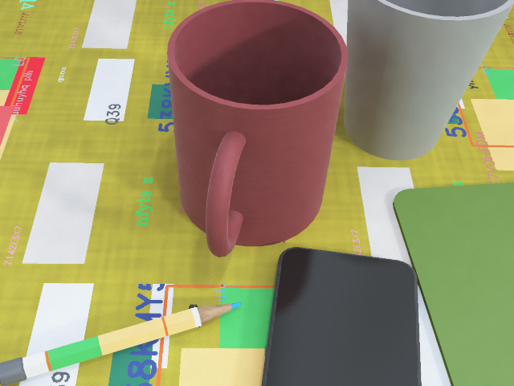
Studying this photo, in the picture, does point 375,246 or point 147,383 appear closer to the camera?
point 147,383

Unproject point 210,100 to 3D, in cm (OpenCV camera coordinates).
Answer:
(-2.0, -4.0, 26.4)

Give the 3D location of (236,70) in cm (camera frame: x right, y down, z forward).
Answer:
(-1.1, -6.8, 34.4)

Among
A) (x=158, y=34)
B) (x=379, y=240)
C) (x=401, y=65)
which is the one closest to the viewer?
(x=401, y=65)

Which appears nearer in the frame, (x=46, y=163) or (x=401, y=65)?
(x=401, y=65)

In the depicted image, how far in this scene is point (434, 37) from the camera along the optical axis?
30.0cm

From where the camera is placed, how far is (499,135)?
40.0 centimetres

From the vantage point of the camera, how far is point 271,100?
36.1 centimetres

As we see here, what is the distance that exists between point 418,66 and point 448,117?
60mm

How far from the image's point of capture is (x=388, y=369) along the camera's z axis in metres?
0.284

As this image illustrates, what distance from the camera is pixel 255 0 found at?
0.314 m

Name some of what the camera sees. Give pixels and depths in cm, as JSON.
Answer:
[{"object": "mug", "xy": [267, 137], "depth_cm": 27.3}]

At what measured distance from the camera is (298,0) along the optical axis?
19.44 inches

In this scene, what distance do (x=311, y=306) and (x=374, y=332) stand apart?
0.033 meters

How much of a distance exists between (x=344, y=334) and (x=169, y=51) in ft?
0.511

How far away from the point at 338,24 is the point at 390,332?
0.265 metres

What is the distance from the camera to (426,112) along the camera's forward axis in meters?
0.346

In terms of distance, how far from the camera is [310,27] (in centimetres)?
31.2
